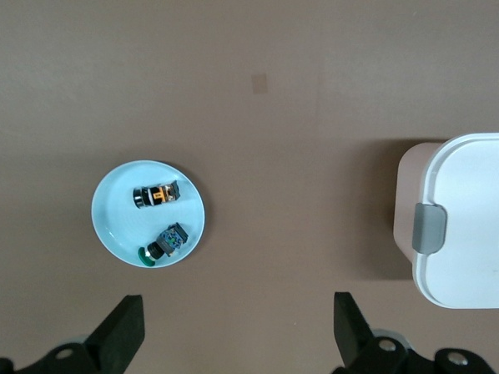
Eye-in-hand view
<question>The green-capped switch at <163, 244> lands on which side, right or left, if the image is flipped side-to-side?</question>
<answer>Right</answer>
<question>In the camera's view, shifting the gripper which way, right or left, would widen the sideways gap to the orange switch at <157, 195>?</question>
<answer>Right</answer>
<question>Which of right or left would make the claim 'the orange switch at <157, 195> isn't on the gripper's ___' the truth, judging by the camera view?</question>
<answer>Right</answer>
